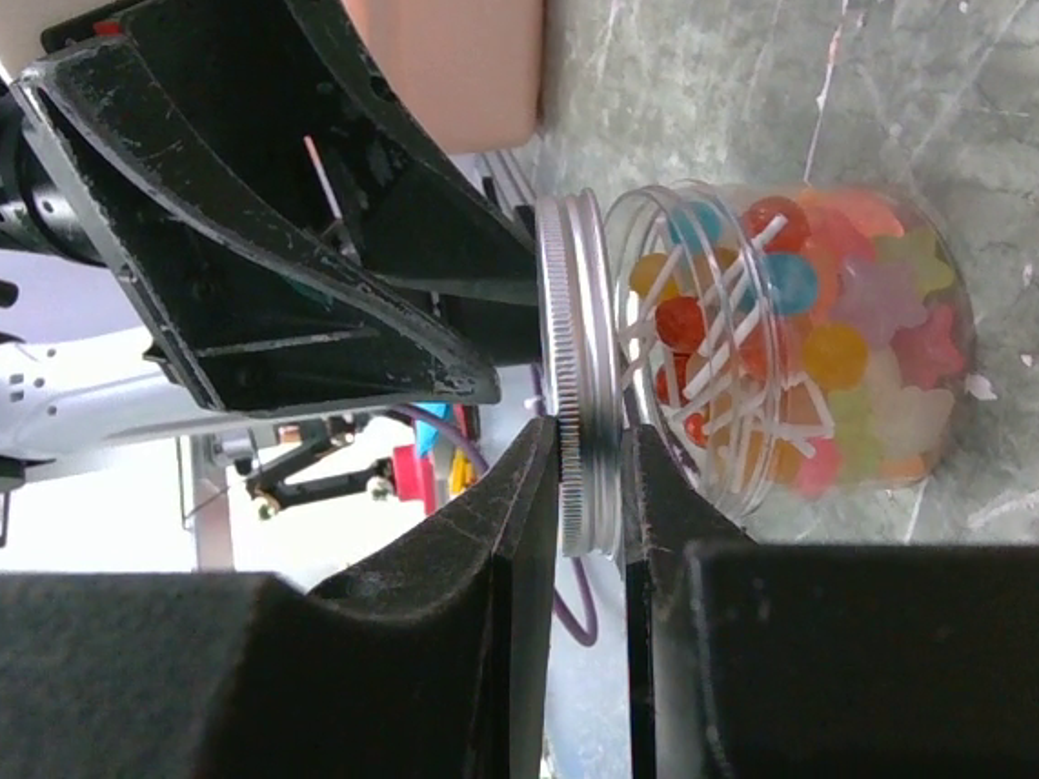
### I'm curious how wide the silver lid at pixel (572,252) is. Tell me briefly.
About 0.5 inches across.

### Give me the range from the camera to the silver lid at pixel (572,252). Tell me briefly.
Its depth is about 6.0 inches.

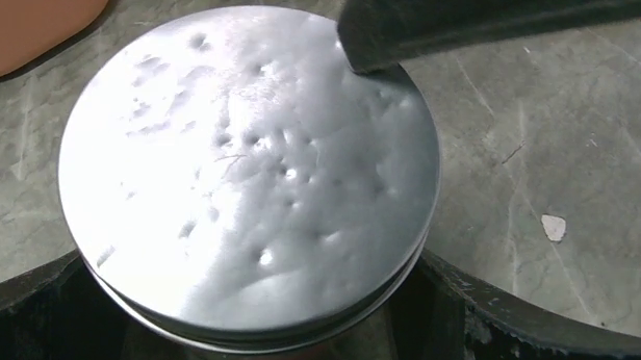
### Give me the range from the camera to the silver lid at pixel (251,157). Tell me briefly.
Its depth is about 3.6 inches.

